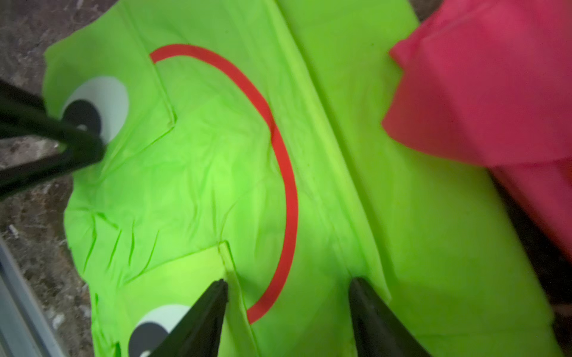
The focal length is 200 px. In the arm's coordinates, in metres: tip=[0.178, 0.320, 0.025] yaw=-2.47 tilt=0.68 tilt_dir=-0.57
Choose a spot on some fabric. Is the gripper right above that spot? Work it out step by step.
Fabric: at (253, 160)
Going straight down, the gripper lands at: (286, 289)
Offset right in the image ~ -0.016 m
Offset up in the image ~ 0.060 m
Image right, in the arm's axes = (cos(yaw), sin(yaw)) = (cos(-2.47), sin(-2.47)) = (-0.783, -0.622)
Image up, in the arm's axes = (-sin(yaw), cos(yaw)) = (0.622, -0.783)
Move = offset right * image right + offset up * image up = -0.016 * (-0.783, -0.622) + 0.060 * (0.622, -0.783) = (0.050, -0.037) m
New position = tip + move = (0.178, 0.320) + (0.050, -0.037) = (0.228, 0.283) m
Distance to move = sqrt(0.050**2 + (-0.037)**2) = 0.062 m
Lined up (within 0.02 m)? 0.062 >= 0.02, so no
